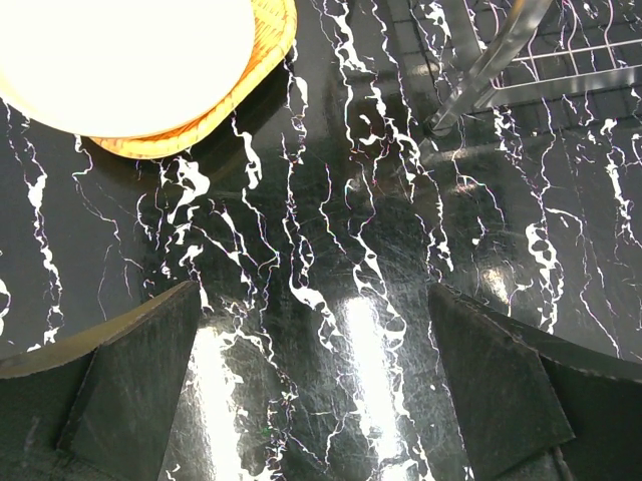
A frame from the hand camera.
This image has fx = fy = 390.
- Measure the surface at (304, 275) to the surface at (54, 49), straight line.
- ~25.9 centimetres
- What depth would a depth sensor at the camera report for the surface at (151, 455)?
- ~10.6 centimetres
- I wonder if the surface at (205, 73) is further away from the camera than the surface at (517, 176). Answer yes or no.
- no
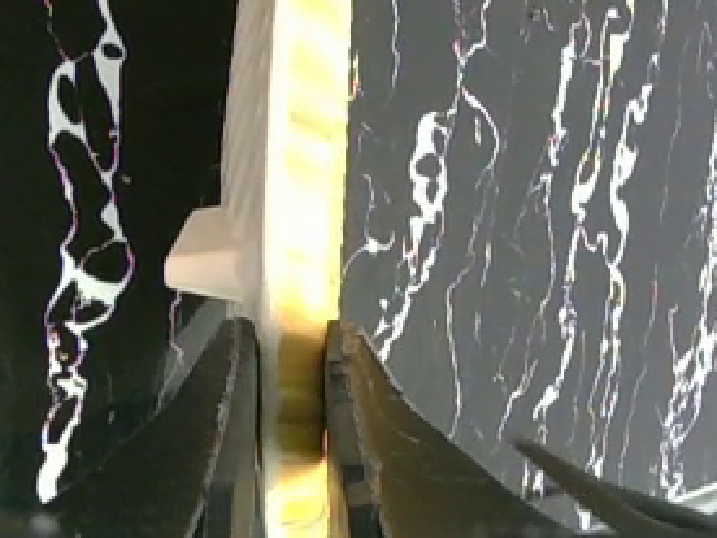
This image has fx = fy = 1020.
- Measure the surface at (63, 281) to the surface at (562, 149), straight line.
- ~27.6 centimetres
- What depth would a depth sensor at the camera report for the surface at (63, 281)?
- ~28.7 centimetres
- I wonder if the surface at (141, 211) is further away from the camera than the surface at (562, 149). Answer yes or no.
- no
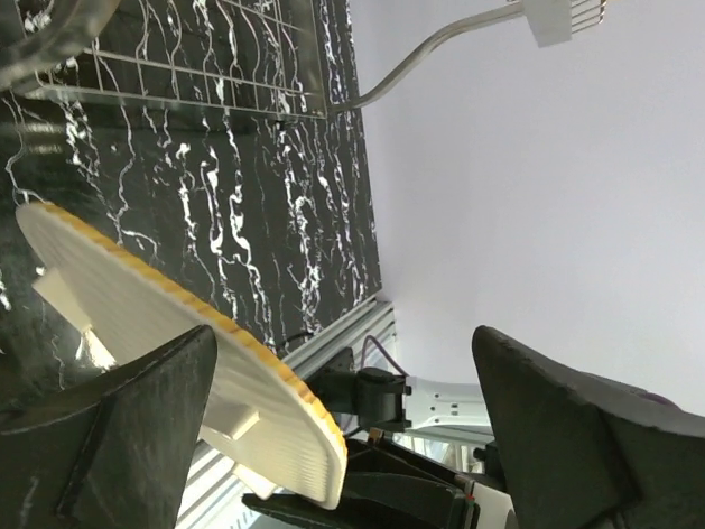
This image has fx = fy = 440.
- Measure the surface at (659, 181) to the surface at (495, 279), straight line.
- ~30.7 centimetres
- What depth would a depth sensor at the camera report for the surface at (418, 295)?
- ~91.8 centimetres
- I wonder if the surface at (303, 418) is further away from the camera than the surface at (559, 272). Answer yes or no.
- no
